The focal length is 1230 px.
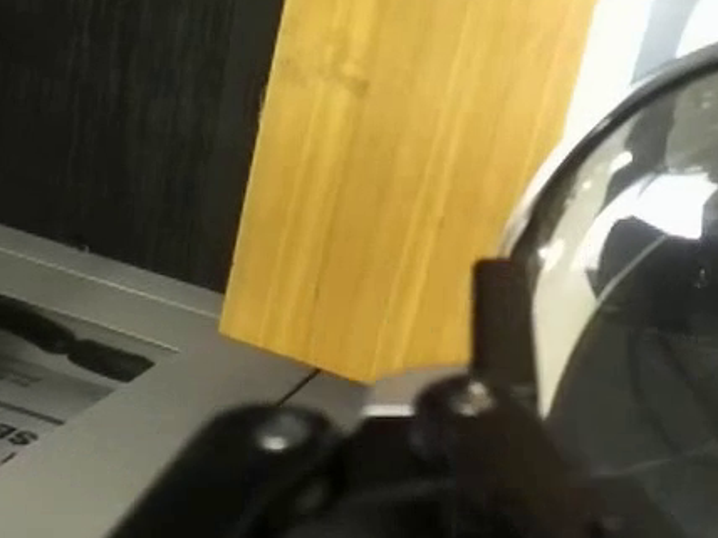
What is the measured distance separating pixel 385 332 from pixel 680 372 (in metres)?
0.69

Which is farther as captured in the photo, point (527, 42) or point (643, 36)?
point (527, 42)

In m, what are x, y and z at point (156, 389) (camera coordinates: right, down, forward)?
(-0.164, 0.099, 1.062)

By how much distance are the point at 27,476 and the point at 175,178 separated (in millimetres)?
452

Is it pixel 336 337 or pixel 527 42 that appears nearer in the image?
pixel 527 42

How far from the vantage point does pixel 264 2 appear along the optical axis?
3.918 feet

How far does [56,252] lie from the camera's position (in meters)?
1.34

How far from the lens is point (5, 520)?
2.778ft

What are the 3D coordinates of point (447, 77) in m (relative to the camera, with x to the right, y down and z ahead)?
(0.059, -0.127, 0.806)

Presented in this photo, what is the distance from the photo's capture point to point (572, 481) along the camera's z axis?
0.10 meters

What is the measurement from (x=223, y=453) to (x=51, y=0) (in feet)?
4.03

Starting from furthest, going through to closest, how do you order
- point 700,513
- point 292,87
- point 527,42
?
point 292,87
point 527,42
point 700,513

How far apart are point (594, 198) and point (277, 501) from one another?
0.11m

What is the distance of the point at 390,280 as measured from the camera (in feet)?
2.83

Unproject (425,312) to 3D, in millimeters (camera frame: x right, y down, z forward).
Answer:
(47, 30, 861)

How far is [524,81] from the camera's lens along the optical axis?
0.79 meters

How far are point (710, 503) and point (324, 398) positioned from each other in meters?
0.91

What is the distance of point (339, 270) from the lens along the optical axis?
2.861ft

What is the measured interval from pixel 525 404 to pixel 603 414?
7.7 cm

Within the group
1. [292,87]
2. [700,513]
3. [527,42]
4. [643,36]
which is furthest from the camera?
[292,87]

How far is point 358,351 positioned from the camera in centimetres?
88.7

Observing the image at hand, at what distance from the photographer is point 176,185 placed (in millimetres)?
1287
